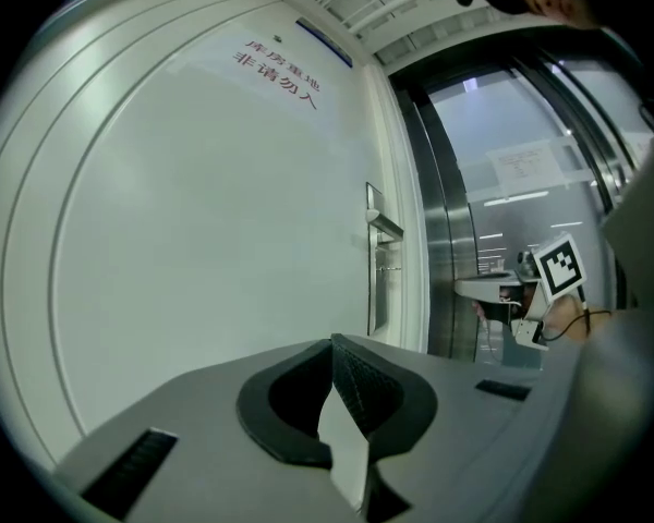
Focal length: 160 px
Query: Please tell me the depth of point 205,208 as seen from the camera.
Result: 5.4 inches
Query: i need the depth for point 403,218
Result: 15.7 inches
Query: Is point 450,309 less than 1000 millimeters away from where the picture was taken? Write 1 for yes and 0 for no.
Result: 1
